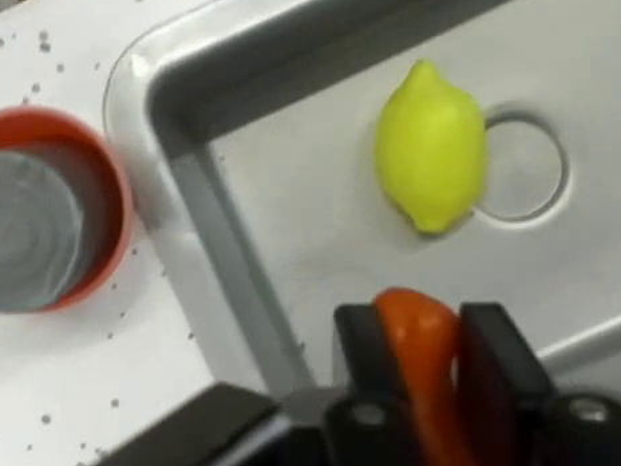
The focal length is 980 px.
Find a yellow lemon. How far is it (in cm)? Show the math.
Position in the image: (432, 149)
Edges: (381, 111), (481, 193)
Size in the image = √((481 - 381)² + (193 - 111)²) = 129 px
Real size ≈ 4.6 cm
Distance = focal length · real size / size in the image = 980 · 4.6 / 129 = 34.9 cm
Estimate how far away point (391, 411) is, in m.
0.125
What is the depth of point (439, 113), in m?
0.336
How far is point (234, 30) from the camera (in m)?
0.307
